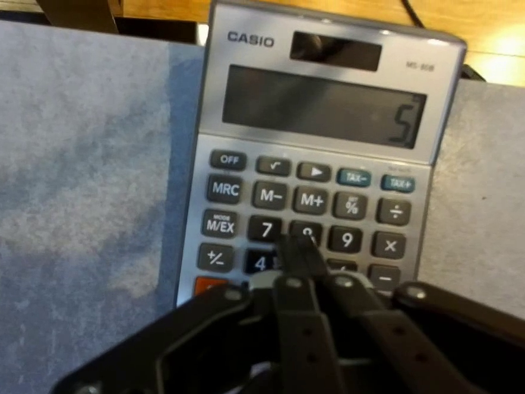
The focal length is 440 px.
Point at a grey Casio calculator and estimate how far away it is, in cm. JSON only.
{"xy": [328, 90], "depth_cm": 17.5}
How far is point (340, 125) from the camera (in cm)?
17.9
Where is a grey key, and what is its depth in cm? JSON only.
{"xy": [389, 242], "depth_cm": 18.4}
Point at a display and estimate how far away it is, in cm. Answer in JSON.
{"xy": [281, 101], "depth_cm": 17.6}
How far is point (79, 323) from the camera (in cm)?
19.0
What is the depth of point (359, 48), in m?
0.172
